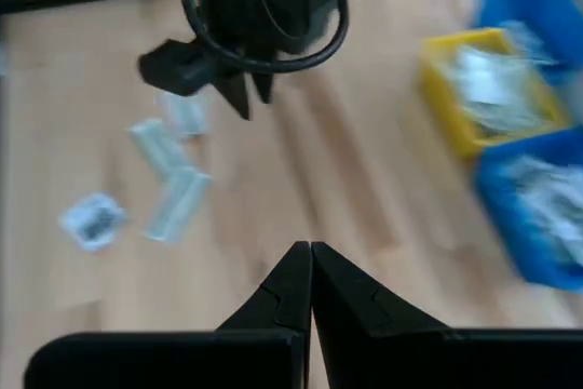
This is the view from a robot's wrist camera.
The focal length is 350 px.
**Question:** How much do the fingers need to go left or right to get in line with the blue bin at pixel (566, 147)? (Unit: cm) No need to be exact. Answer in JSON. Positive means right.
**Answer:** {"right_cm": 30}

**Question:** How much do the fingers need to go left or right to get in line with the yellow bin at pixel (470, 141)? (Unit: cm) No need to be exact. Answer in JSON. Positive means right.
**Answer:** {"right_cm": 19}

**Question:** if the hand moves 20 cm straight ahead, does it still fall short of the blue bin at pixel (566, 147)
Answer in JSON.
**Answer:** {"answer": true}

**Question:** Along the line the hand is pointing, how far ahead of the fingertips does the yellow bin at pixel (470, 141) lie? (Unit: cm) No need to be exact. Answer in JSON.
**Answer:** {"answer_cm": 28}

